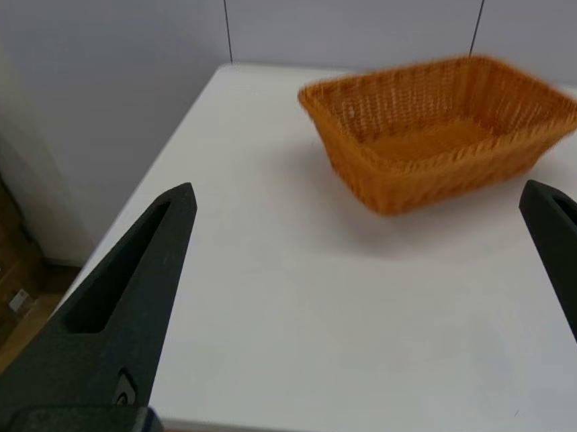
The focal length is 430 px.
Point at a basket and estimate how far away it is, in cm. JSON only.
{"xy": [445, 131], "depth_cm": 60.1}
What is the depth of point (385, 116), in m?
0.56
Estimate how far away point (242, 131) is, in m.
0.58
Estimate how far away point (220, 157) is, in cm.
53.2
